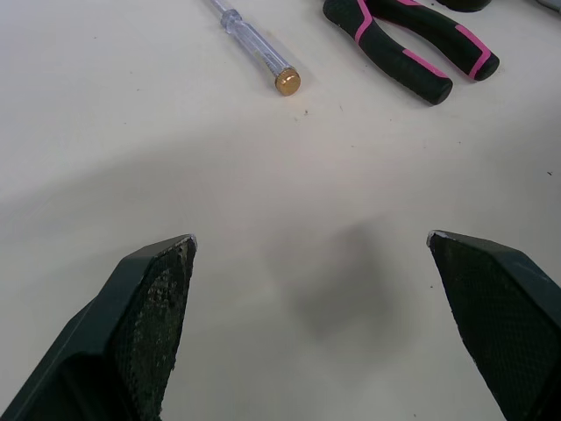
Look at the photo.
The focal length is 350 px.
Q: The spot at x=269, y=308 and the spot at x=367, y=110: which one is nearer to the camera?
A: The spot at x=269, y=308.
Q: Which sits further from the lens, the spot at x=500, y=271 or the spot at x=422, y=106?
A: The spot at x=422, y=106.
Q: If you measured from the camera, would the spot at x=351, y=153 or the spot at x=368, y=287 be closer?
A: The spot at x=368, y=287.
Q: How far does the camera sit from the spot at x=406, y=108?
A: 16.6 centimetres.
